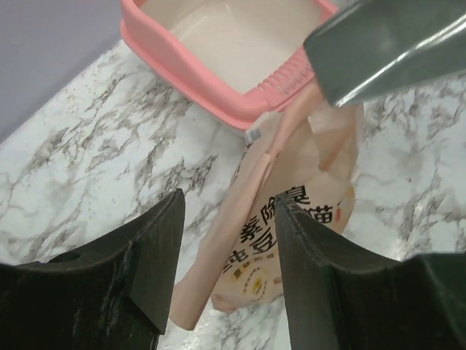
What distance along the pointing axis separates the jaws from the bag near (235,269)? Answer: About 0.027 metres, forward only.
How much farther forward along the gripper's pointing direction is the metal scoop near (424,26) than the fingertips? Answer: Estimated 0.111 metres.
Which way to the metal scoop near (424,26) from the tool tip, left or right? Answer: Easy: right.
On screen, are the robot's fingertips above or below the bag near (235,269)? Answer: The robot's fingertips appear above the bag near (235,269) in the camera image.
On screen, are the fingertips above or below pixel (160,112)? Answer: In the shot, the fingertips are below pixel (160,112).
